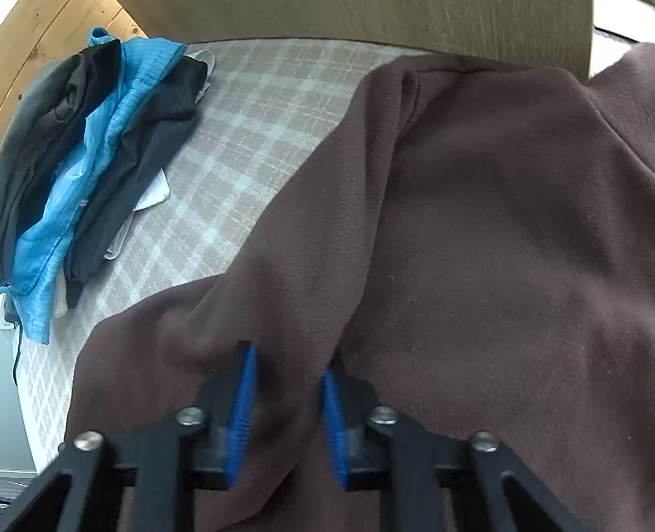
Query: Which one is more in the foreground, point [23, 187] or point [15, 96]?
Result: Point [23, 187].
Query: In this picture, how far from the camera is point [223, 137]?
Result: 9 inches.
Query: Given 20 inches, is point [237, 166] nearer the camera than that? (Y/N)
Result: Y.
Query: I need the actual distance from point [237, 166] to point [328, 293], not the on-screen one.
Result: 6 inches.
Query: Depth reading at point [296, 243]?
Result: 5 inches.
Query: Checking: how far is point [328, 293] from my camera right now?
Result: 5 inches.
Query: Give me the range from the camera to point [556, 213].
Result: 4 inches.
